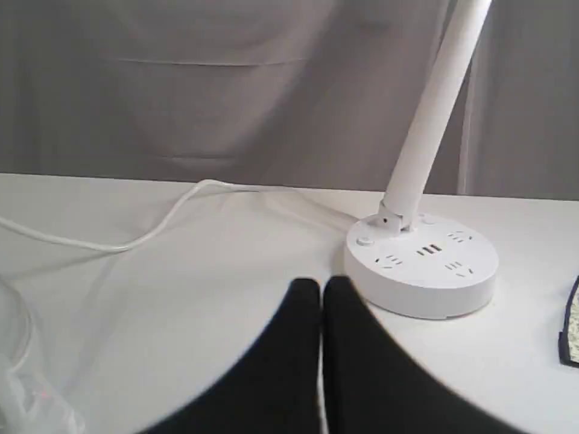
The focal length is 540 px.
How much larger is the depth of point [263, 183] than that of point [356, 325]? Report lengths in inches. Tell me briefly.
Close to 54.3 inches.
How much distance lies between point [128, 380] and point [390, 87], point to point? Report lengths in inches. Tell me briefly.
The distance is about 43.9 inches.
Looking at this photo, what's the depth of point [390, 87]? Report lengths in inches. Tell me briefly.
I'd estimate 53.3 inches.
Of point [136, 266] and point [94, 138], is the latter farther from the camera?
Yep.
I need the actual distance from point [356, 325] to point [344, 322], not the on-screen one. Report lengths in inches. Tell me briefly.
~0.1 inches
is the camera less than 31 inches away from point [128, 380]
Yep.
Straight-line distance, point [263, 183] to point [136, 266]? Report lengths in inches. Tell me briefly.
Close to 37.7 inches.
